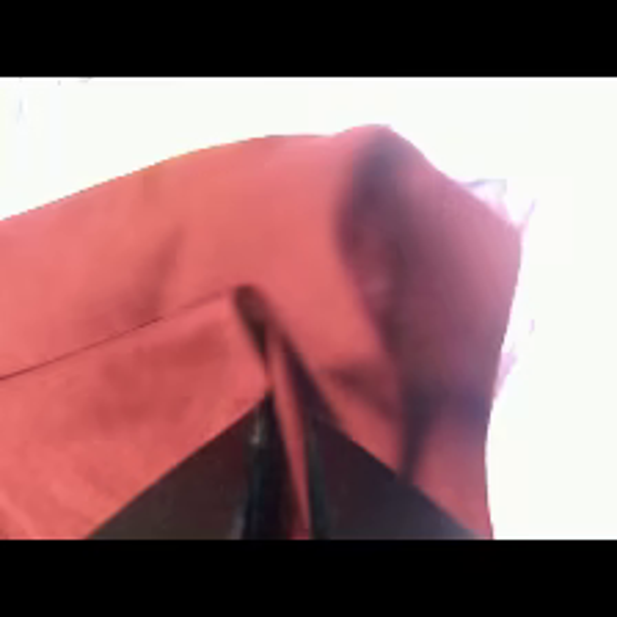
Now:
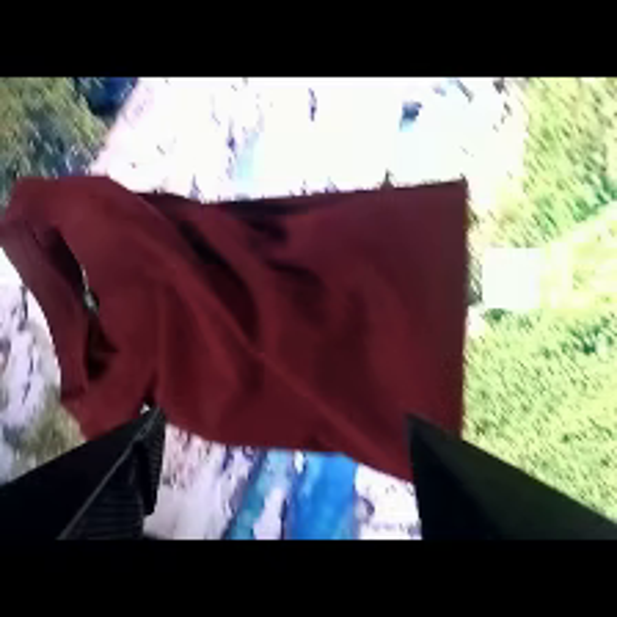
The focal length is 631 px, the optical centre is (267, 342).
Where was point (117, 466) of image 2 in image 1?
on the gripper
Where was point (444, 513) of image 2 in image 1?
on the gripper
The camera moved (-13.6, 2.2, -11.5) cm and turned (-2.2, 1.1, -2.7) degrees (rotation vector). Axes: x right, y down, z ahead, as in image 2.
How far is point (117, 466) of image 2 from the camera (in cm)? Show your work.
Same point in image 1: it moves with the camera, so can't triangulate
Depth ≈ 13.0 cm
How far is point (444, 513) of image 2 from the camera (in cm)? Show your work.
Same point in image 1: it moves with the camera, so can't triangulate
Depth ≈ 13.8 cm
